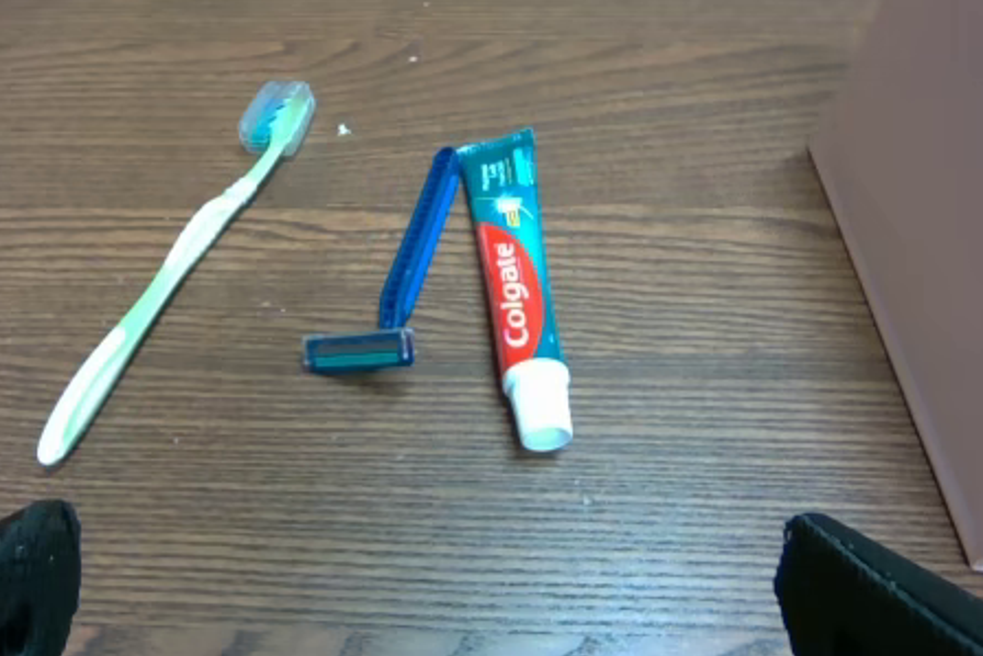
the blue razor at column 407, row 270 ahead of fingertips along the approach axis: 0.171 meters.
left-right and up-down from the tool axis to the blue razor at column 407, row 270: 0.010 meters to the left and 0.040 meters down.
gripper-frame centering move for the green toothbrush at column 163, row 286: 0.102 meters to the left and 0.046 meters down.
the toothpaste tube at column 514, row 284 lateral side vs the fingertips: Right.
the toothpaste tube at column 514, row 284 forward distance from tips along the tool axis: 0.153 meters.
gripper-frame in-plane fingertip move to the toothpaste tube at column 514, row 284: 0.028 meters to the right and 0.037 meters down.
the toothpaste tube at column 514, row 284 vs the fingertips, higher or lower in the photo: Higher.
